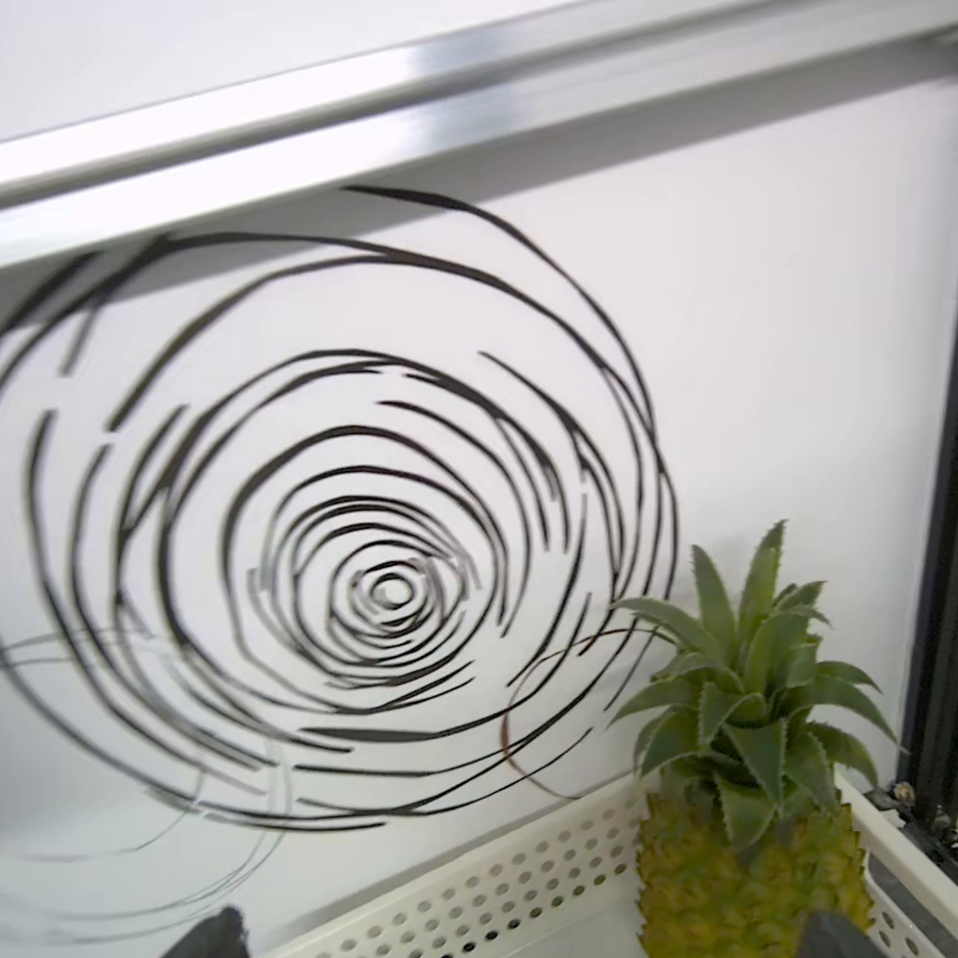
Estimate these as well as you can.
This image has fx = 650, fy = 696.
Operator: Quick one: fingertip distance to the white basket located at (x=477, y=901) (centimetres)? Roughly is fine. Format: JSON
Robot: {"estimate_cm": 32}
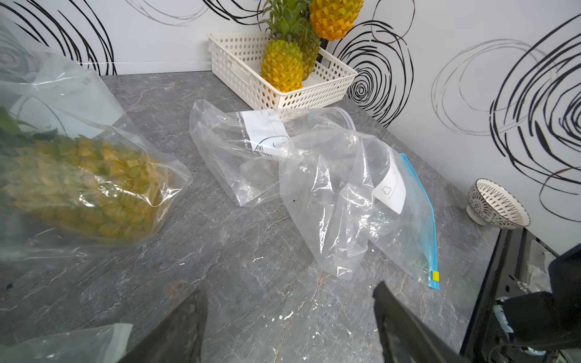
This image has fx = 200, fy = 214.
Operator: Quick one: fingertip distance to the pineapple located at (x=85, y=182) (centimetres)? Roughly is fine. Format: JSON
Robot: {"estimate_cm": 19}
